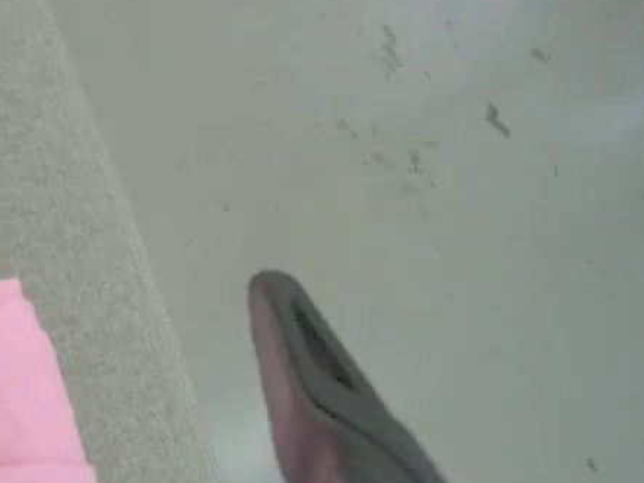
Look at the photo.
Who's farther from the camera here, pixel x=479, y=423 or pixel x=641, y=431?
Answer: pixel x=641, y=431
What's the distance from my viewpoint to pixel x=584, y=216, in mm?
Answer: 1235
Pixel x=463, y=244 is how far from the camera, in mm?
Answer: 1029
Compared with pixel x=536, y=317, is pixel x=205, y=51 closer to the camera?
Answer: yes
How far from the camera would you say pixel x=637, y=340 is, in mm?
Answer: 1179
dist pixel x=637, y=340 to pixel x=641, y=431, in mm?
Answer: 136
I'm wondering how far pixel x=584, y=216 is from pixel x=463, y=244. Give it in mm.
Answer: 288
